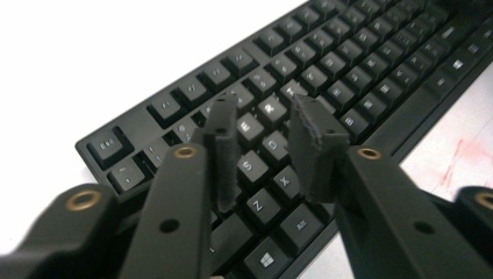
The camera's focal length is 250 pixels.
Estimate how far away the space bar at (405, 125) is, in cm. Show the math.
Real size: about 1.6 cm
Opposite edges: (393, 113), (412, 132)
Apparent size = sqrt((412 - 393)^2 + (132 - 113)^2) = 27 px
Depth = focal length * real size / apparent size = 250 * 1.6 / 27 = 14.8 cm
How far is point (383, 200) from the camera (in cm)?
6.0
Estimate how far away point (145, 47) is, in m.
0.19
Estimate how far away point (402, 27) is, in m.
0.19
